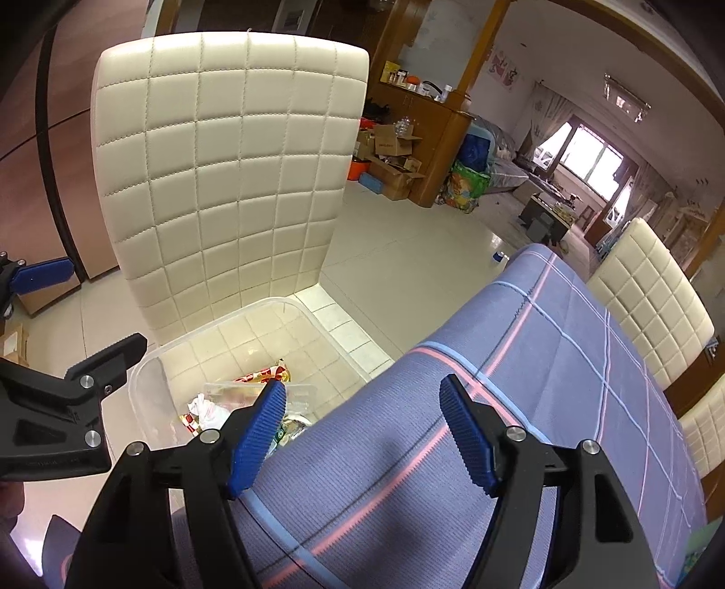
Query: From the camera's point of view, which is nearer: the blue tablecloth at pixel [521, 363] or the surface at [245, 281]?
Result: The blue tablecloth at pixel [521, 363]
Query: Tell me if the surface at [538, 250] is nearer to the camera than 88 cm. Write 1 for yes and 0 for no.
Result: 1
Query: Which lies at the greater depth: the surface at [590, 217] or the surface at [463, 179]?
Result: The surface at [590, 217]
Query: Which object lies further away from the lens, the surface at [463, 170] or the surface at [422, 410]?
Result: The surface at [463, 170]
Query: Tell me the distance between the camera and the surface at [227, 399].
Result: 36.8 cm
